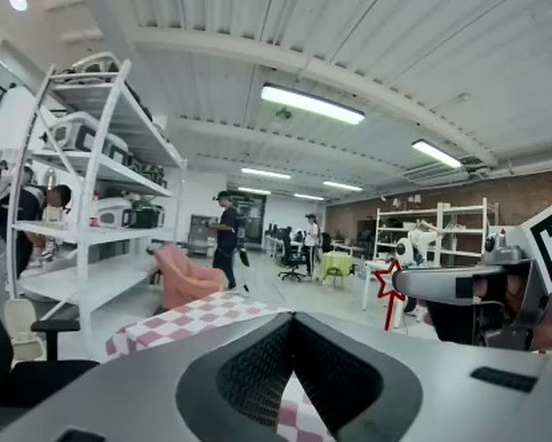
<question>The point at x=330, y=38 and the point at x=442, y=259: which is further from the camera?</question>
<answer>The point at x=442, y=259.</answer>
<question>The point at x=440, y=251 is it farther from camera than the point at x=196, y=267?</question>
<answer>Yes.</answer>
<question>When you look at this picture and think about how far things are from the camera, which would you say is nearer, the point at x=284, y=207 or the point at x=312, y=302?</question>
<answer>The point at x=312, y=302.</answer>
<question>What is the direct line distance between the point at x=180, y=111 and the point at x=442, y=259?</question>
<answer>5.79 m.</answer>
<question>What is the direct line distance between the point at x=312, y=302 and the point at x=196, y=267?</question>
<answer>1.98 m.</answer>
